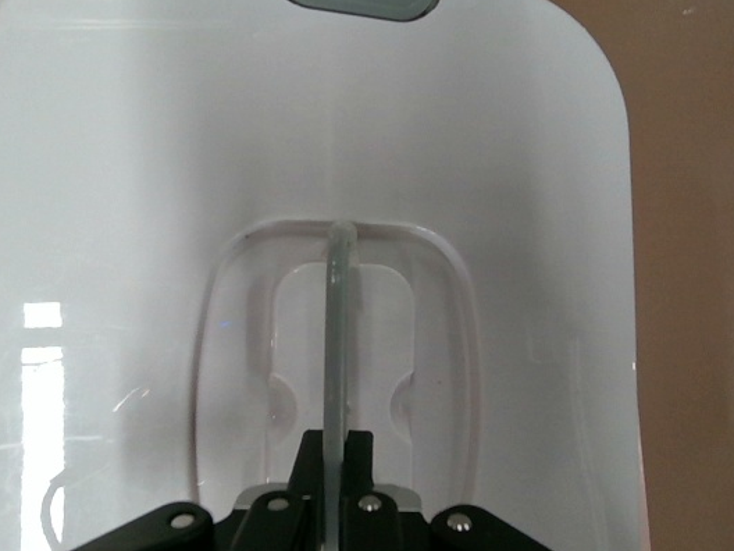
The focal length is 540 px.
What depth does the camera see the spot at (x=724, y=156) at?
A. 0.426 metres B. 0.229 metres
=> A
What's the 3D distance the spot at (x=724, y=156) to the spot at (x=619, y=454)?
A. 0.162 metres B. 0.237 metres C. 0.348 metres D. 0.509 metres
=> C
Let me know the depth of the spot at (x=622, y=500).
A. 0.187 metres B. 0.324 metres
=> A
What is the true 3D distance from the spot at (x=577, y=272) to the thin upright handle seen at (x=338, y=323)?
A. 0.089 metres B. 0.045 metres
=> A
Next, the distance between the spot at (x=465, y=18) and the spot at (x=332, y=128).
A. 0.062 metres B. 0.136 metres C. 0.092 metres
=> A
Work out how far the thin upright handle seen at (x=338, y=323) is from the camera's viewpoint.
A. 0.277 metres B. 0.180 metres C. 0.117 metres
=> B
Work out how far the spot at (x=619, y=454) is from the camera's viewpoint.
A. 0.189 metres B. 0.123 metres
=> A
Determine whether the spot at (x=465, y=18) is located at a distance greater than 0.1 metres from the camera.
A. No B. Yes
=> B
